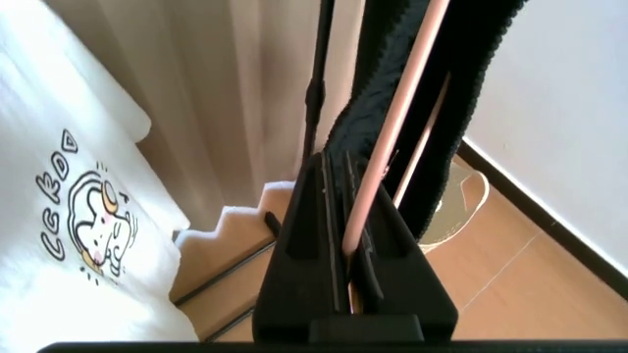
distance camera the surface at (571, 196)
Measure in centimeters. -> From where the picture was taken, the surface at (571, 196) is about 125.9 centimeters away.
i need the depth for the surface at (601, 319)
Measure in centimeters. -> The surface at (601, 319) appears at a camera distance of 120.8 centimeters.
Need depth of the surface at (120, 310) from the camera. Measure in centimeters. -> Measured from the camera, the surface at (120, 310) is 45.4 centimeters away.
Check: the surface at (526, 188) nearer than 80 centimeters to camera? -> No.
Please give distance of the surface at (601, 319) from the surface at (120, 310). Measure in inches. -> The estimated distance from the surface at (120, 310) to the surface at (601, 319) is 63.3 inches.
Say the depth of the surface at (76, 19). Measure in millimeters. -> The distance between the lens and the surface at (76, 19) is 512 millimeters.
